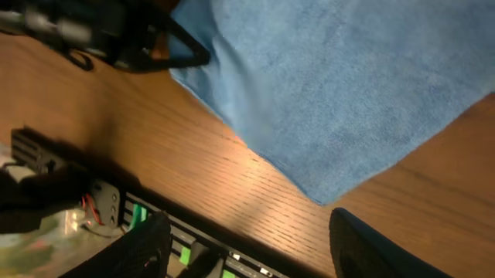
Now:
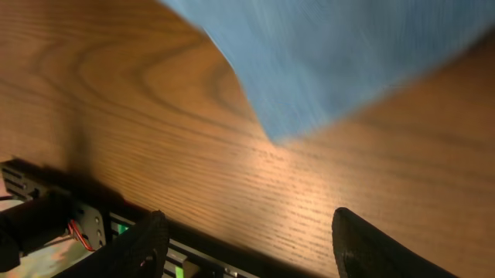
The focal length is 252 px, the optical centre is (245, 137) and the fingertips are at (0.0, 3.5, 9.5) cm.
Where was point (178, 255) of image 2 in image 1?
[187, 236]
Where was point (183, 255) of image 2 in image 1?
[193, 237]
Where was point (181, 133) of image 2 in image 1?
[210, 135]
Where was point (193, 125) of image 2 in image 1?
[223, 131]
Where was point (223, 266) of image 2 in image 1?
[228, 250]
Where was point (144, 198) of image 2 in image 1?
[160, 185]
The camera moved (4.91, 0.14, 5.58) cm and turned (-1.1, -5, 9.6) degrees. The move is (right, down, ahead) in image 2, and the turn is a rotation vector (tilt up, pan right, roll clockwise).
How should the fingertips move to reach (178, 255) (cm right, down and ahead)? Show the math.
Match in image 1: (187, 236)
Lens distortion: small
Without the rotation = (187, 236) rotated by (1.1, 5, -9.6) degrees = (226, 235)
Parallax in x = 226 − 178 = 48 px
Pixels from centre = 226 − 245 = -19 px
Depth = (focal length × move right − pixels from centre × move ahead) ÷ parallax = (252 × 4.91 − (-19) × 5.58) ÷ 48 = (1237.32 − (-106.02)) ÷ 48 = 1343.34 ÷ 48 = 28.0 cm
Right of the camera = (x − centre x) × depth ÷ focal length = (178 − 245) × 28.0 ÷ 252 = -7.4 cm
Down from the camera = (y − centre y) × depth ÷ focal length = (255 − 137) × 28.0 ÷ 252 = 13.1 cm
Offset = (right, down, depth) − fingertips = (-7.4, 13.1, 28.0) − (0.0, 3.5, 9.5) = (-7.4, 9.6, 18.5) cm
Between the fingers? no
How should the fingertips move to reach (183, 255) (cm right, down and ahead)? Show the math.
Match in image 1: (193, 237)
Lens distortion: small
Without the rotation = (193, 237) rotated by (1.1, 5, -9.6) degrees = (232, 236)
Parallax in x = 232 − 183 = 49 px
Pixels from centre = 232 − 245 = -13 px
Depth = (focal length × move right − pixels from centre × move ahead) ÷ parallax = (252 × 4.91 − (-13) × 5.58) ÷ 49 = (1237.32 − (-72.54)) ÷ 49 = 1309.86 ÷ 49 = 26.7 cm
Right of the camera = (x − centre x) × depth ÷ focal length = (183 − 245) × 26.7 ÷ 252 = -6.6 cm
Down from the camera = (y − centre y) × depth ÷ focal length = (255 − 137) × 26.7 ÷ 252 = 12.5 cm
Offset = (right, down, depth) − fingertips = (-6.6, 12.5, 26.7) − (0.0, 3.5, 9.5) = (-6.6, 9.0, 17.2) cm
Between the fingers? no
